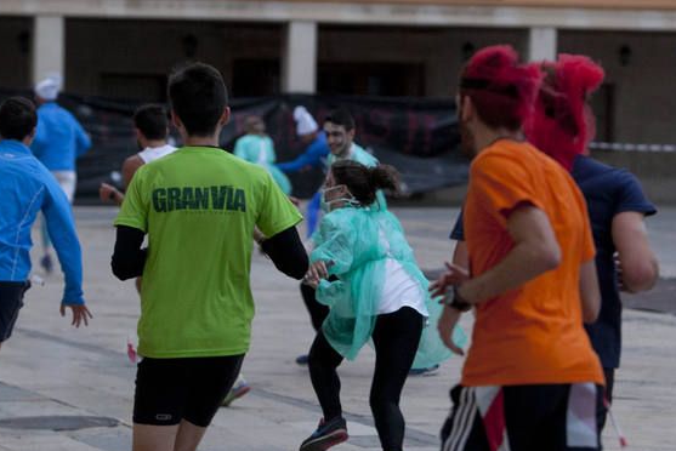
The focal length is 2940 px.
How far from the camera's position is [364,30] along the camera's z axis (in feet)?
191

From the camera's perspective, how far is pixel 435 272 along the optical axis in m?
29.6

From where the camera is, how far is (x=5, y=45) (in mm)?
56395

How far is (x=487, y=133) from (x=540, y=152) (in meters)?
0.35

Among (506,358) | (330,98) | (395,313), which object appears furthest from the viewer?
(330,98)

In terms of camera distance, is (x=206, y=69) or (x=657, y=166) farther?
(x=657, y=166)

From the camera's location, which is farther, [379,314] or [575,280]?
[379,314]

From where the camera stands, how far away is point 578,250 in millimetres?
7613

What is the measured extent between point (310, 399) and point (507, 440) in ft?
32.1

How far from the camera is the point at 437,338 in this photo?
14.3m

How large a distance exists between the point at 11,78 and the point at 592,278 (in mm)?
49190

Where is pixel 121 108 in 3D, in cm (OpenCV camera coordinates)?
(-346, -187, 4711)

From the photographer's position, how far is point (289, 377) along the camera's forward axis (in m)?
18.9

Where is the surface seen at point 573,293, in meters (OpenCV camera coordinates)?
(0.61, 0.18, 7.59)

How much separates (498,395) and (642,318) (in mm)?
17721

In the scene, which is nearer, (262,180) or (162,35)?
(262,180)

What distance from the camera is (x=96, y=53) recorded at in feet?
187

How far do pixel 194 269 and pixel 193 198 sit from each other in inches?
9.4

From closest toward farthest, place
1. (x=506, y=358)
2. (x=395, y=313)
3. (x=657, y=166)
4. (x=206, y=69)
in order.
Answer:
(x=506, y=358), (x=206, y=69), (x=395, y=313), (x=657, y=166)

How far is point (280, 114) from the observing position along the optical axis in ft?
160

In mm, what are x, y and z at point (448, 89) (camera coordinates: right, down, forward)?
(2206, -2727, 58881)

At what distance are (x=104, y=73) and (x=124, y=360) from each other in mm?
37629

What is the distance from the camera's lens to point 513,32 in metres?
57.4
